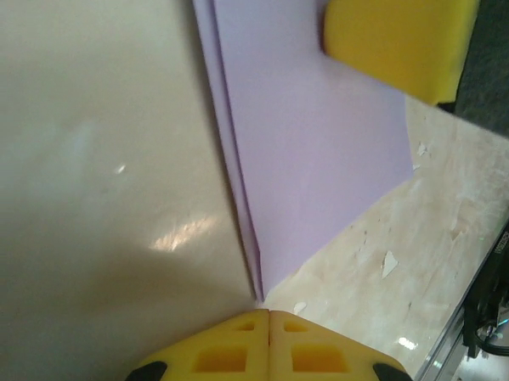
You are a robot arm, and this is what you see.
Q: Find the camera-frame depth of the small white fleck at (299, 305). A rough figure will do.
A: 11 cm
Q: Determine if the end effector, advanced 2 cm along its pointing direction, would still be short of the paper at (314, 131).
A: yep
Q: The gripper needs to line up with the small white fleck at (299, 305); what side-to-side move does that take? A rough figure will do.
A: 1 cm to the right
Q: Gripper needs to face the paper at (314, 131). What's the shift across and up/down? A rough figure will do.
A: 1 cm to the right, 5 cm up
